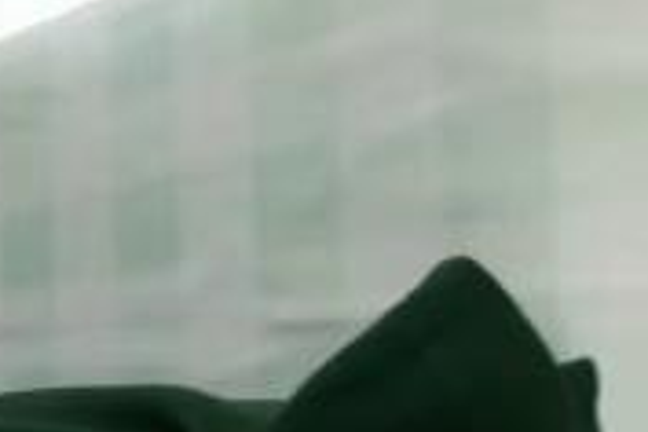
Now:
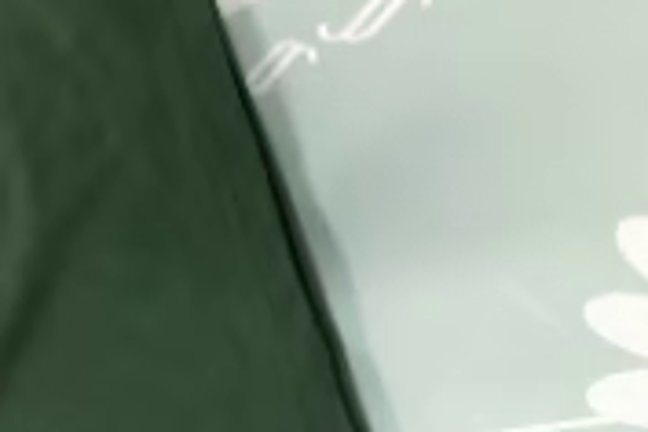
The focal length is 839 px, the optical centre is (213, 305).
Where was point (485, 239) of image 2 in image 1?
out of view
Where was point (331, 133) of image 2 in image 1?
out of view
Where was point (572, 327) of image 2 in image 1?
out of view
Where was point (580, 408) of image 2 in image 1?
out of view
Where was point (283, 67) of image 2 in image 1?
out of view
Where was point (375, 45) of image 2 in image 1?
out of view
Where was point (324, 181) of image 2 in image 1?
out of view
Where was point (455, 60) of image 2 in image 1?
out of view
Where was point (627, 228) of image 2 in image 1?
out of view
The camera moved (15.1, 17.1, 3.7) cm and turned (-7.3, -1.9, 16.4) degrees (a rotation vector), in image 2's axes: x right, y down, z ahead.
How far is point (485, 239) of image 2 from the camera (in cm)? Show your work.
In image 1: out of view, so can't triangulate
Estimated depth: about 22.1 cm
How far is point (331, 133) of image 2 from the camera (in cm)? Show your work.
In image 1: out of view, so can't triangulate
Estimated depth: about 23.9 cm
